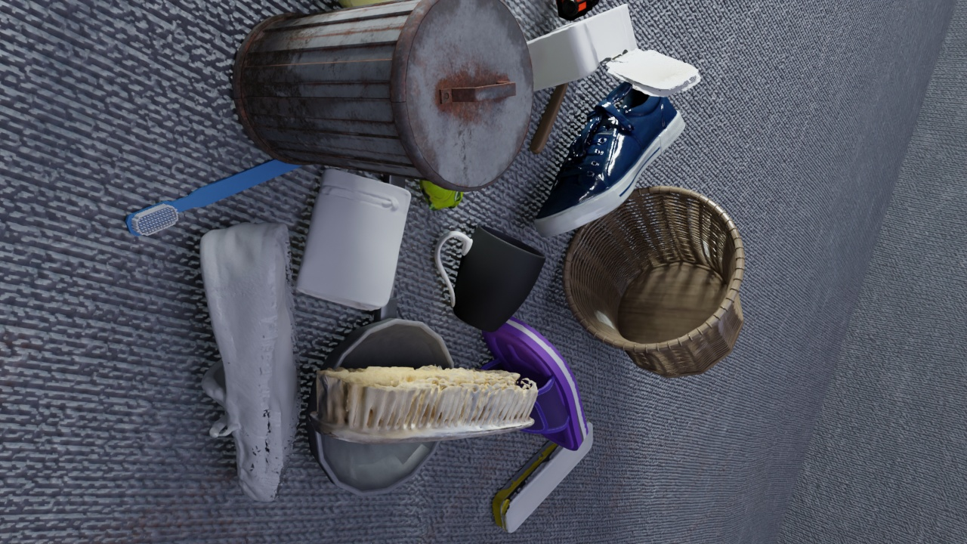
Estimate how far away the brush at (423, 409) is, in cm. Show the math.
Opposite edges: (316, 404), (533, 404)
True size across the view ≈ 20.7 cm
Size in pixels = 533 − 316 = 217 px
Focal length ≈ 690 px
Distance from the camera = focal length × true size / size in pixels = 690 × 20.7 / 217 = 65.8 cm
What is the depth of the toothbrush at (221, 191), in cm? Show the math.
Opposite edges: (127, 229), (297, 165)
True size across the view ≈ 14.3 cm
Size in pixels = √((297 − 127)² + (229 − 165)²) = 182 px
Distance from the camera = focal length × true size / size in pixels = 690 × 14.3 / 182 = 54.2 cm
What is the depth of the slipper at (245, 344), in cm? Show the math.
Opposite edges: (243, 222), (259, 501)
True size across the view ≈ 22.8 cm
Size in pixels = √((259 − 243)² + (501 − 222)²) = 279 px
Distance from the camera = focal length × true size / size in pixels = 690 × 22.8 / 279 = 56.4 cm
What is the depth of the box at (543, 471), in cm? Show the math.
Opposite edges: (591, 422), (496, 523)
True size across the view ≈ 20.0 cm
Size in pixels = √((591 − 496)² + (523 − 422)²) = 139 px
Distance from the camera = focal length × true size / size in pixels = 690 × 20.0 / 139 = 99.3 cm
